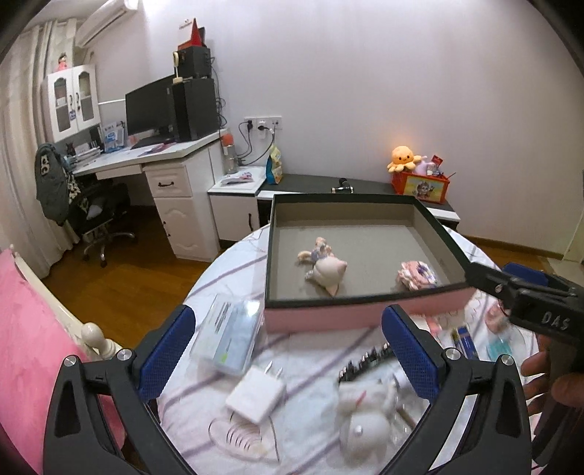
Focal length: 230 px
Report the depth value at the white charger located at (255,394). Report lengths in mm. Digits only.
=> 166
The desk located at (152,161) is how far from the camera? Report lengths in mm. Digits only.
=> 997
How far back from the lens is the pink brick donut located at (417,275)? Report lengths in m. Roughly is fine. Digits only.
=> 0.27
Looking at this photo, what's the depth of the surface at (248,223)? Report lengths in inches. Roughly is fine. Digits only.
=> 52
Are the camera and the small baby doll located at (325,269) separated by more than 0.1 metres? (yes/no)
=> yes
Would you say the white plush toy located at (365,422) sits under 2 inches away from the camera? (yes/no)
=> no
